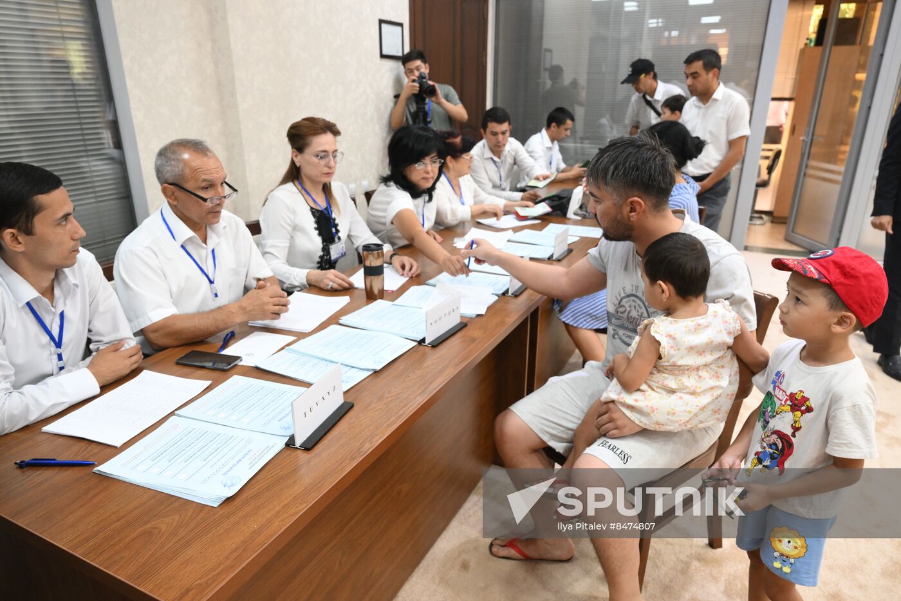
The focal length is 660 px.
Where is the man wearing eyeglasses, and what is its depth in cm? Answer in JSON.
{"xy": [193, 258], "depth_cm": 193.5}
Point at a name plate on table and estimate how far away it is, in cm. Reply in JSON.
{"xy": [318, 410], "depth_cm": 135.2}
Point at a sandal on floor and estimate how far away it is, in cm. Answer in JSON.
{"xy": [522, 553], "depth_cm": 194.5}
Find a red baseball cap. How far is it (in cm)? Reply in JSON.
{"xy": [845, 279], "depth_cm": 134.1}
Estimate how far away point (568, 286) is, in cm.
199.6
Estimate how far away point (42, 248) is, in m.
1.481
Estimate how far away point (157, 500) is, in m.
1.176
